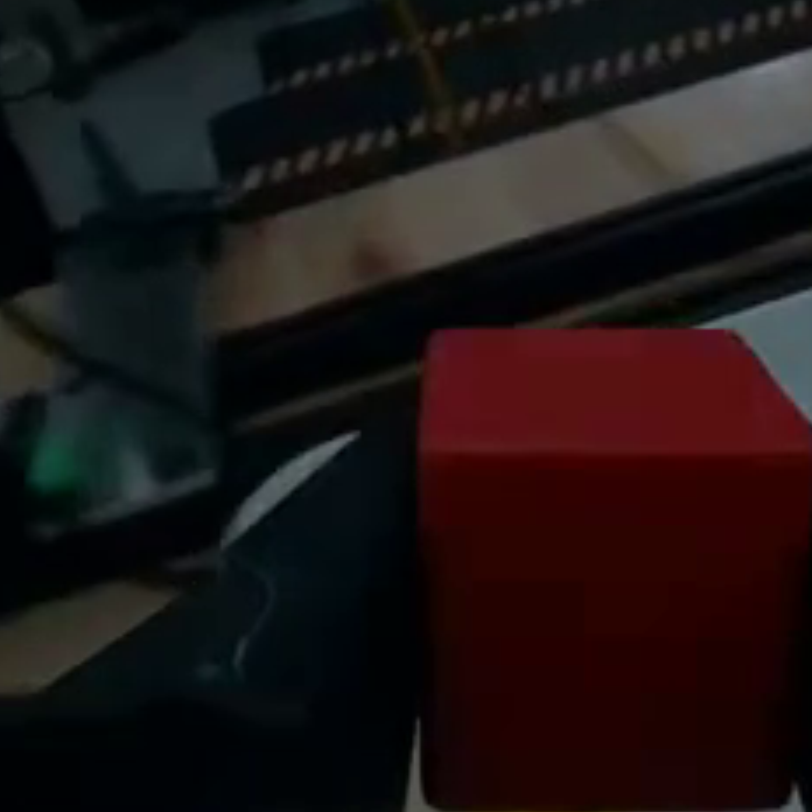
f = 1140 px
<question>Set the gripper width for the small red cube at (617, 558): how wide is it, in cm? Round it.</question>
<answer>3 cm</answer>
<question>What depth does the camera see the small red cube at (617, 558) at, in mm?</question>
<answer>82 mm</answer>
